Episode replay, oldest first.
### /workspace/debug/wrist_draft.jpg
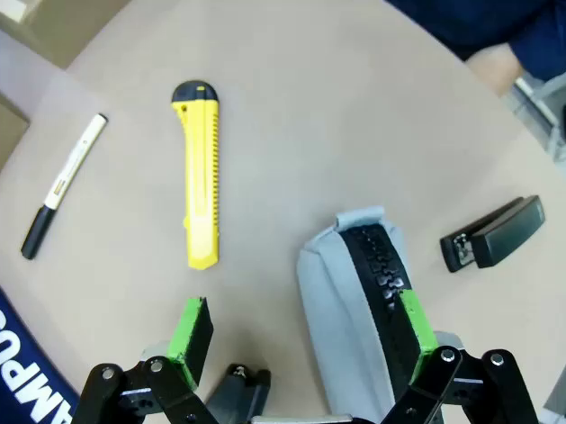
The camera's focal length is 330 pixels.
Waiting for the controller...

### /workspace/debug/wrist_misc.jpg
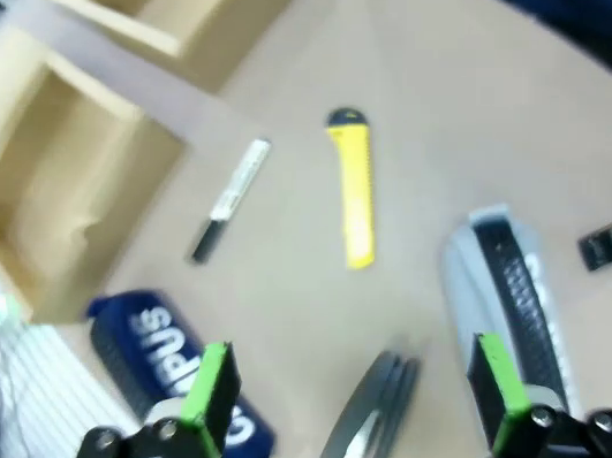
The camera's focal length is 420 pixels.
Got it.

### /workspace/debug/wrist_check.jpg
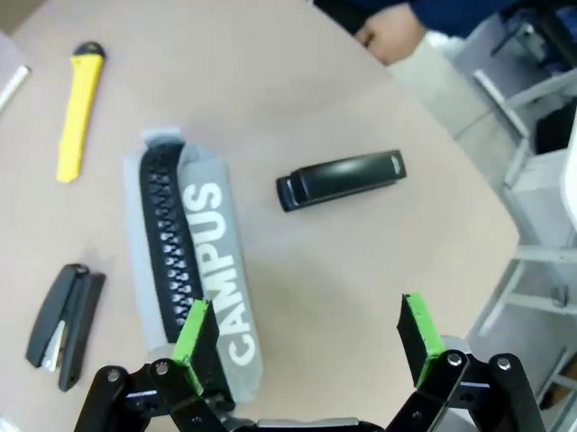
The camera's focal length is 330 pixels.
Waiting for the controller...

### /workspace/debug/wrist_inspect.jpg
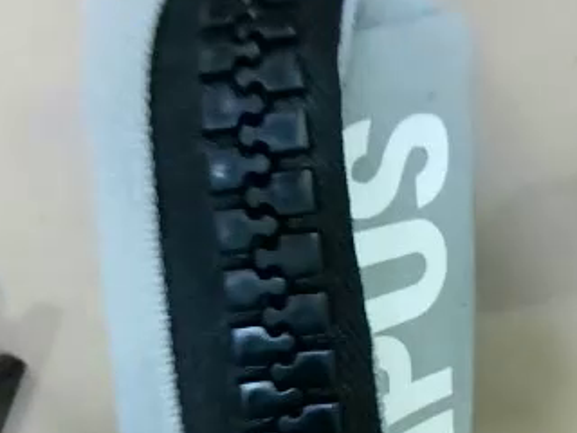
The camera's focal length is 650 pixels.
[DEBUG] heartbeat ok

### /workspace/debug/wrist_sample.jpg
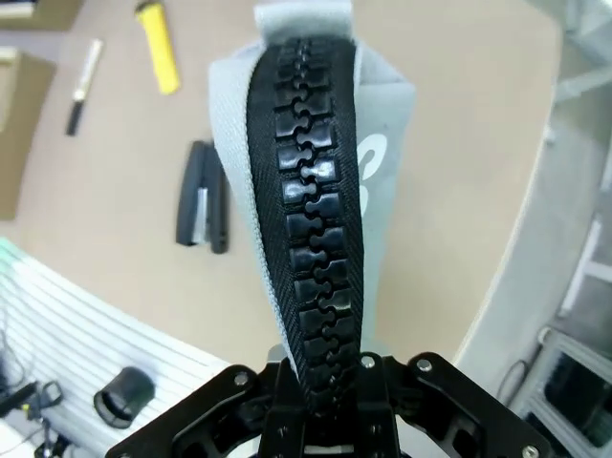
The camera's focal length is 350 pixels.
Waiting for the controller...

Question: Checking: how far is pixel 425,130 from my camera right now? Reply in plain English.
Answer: Estimated at 35.9 cm.

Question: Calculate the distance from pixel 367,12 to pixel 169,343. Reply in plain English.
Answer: Close to 57.6 cm.

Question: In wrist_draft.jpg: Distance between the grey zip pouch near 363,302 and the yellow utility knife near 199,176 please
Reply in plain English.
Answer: I'd say 14.6 cm.

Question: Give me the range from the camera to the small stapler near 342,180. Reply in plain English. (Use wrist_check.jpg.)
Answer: Roughly 26.4 cm.

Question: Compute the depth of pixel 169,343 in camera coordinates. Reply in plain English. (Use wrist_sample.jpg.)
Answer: It's about 54.7 cm away.

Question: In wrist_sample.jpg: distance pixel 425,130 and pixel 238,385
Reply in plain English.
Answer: Close to 34.4 cm.

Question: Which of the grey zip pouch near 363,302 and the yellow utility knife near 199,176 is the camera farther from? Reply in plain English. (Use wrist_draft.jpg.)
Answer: The farther one is the yellow utility knife.

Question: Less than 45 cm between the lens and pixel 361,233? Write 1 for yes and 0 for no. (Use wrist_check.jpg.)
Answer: 1

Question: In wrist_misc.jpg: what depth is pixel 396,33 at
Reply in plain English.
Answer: Approximately 39.1 cm.

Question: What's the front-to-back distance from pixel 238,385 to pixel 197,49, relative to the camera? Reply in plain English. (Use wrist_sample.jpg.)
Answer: The gap is 26.2 cm.

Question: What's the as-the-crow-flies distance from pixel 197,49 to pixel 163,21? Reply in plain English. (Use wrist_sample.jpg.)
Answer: approx 6.6 cm

